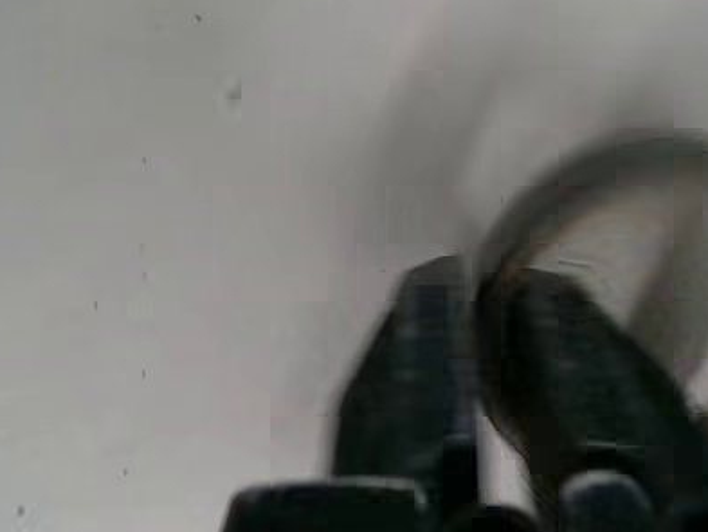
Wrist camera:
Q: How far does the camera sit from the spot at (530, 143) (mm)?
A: The spot at (530, 143) sits about 107 mm away.
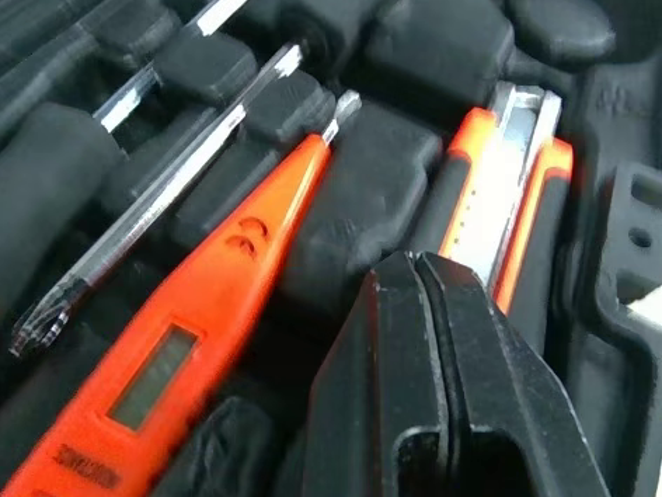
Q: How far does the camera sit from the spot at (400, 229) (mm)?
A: The spot at (400, 229) sits about 106 mm away.
